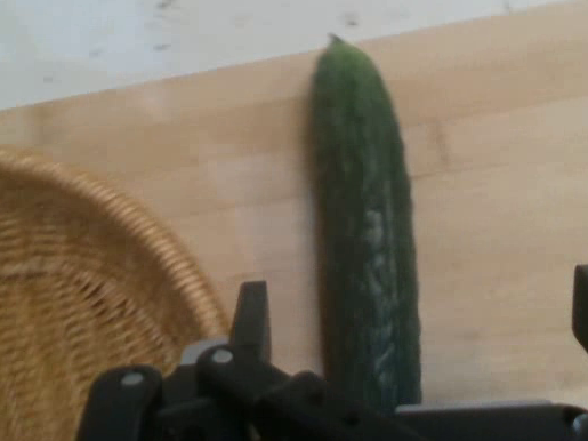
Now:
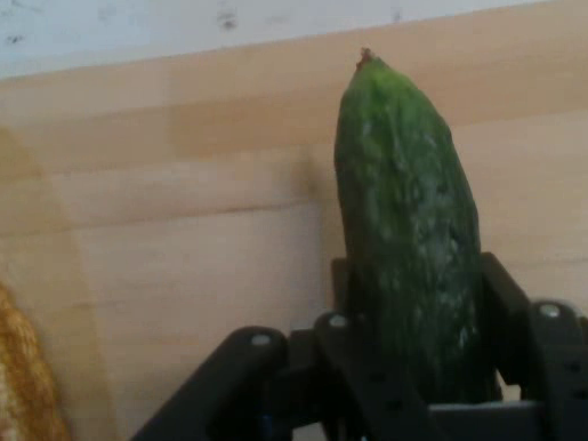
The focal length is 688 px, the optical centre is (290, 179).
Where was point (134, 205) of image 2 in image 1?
[280, 184]
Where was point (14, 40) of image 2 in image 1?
[160, 48]
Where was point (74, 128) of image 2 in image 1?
[222, 120]
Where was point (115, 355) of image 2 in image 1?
[274, 316]
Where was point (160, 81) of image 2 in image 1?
[295, 75]
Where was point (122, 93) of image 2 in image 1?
[262, 87]
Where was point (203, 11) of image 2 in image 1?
[328, 13]
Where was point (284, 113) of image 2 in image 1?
[410, 97]
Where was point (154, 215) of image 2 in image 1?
[299, 192]
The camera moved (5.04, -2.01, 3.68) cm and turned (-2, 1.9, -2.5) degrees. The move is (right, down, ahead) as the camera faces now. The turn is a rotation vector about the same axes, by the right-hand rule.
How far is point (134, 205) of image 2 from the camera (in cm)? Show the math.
Match in image 1: (280, 184)
Lens distortion: small
Corrected for the turn = (280, 184) rotated by (2, -1.9, 2.5) degrees = (257, 159)
Disparity in x = 257 - 134 = 123 px
Pixels from centre = 257 - 290 = -33 px
Depth = (focal length × move right - pixels from centre × move ahead) / disparity = (688 × 5.04 - (-33) × 3.68) / 123 = (3467.52 - (-121.44)) / 123 = 3588.96 / 123 = 29.2 cm
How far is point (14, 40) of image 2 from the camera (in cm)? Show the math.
Match in image 1: (160, 48)
Lens distortion: small
Corrected for the turn = (160, 48) rotated by (2, -1.9, 2.5) degrees = (142, 16)
Disparity in x = 142 - 14 = 128 px
Pixels from centre = 142 - 290 = -148 px
Depth = (focal length × move right - pixels from centre × move ahead) / disparity = (688 × 5.04 - (-148) × 3.68) / 128 = (3467.52 - (-544.64)) / 128 = 4012.16 / 128 = 31.3 cm
